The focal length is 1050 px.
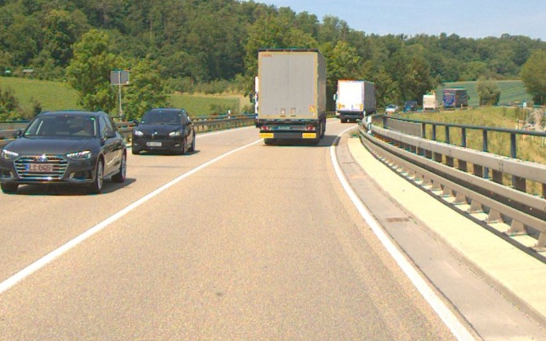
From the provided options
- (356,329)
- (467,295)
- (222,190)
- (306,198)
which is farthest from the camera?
(222,190)

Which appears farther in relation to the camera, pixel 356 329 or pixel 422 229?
pixel 422 229

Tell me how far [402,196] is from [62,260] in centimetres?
858

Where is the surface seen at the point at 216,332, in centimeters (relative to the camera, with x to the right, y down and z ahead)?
(-40, 108, 744)

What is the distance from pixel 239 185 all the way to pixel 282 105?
21818 millimetres

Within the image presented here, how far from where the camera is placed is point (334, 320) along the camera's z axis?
7.87m

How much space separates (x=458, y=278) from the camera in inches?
389

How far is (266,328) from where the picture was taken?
24.9 feet

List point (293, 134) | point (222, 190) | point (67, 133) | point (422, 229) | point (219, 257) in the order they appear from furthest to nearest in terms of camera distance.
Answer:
point (293, 134)
point (67, 133)
point (222, 190)
point (422, 229)
point (219, 257)

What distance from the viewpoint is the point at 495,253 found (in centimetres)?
1081

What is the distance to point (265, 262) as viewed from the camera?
35.5 feet

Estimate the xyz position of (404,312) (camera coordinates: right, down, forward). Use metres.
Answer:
(1.02, 1.05, 8.19)

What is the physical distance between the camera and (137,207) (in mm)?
16617

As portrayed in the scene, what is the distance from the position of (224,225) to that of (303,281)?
464 centimetres

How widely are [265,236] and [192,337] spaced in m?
5.86

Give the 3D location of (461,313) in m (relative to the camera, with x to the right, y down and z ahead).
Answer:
(1.47, 1.07, 8.27)

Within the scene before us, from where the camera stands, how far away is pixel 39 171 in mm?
19489

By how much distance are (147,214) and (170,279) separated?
235 inches

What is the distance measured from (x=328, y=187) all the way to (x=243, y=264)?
35.8ft

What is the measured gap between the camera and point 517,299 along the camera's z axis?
8.69 metres

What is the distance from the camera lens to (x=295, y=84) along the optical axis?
43.2m

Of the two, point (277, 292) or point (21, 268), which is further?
point (21, 268)
